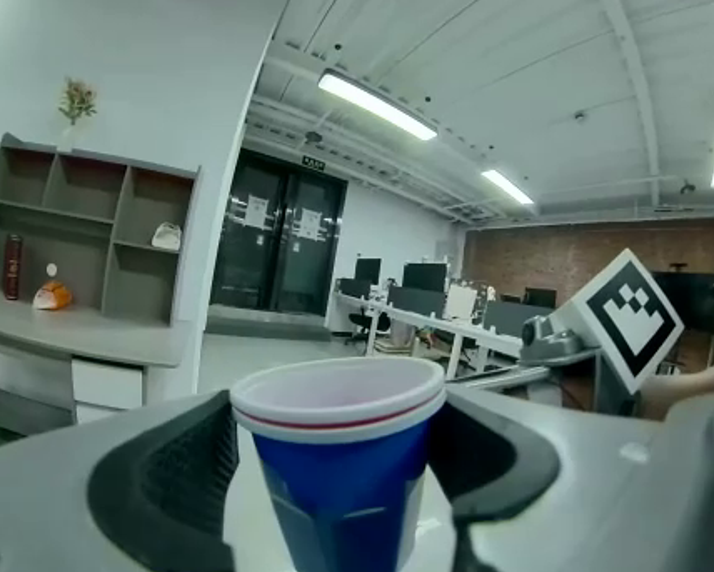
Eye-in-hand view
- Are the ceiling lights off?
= No, the ceiling lights are on.
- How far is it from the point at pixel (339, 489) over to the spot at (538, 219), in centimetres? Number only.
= 568
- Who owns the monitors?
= Can't tell from the photo.
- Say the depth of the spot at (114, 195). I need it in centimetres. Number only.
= 68
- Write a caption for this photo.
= A gripper holds a blue and white cup in an office with desks, monitors and a grey shelf unit.
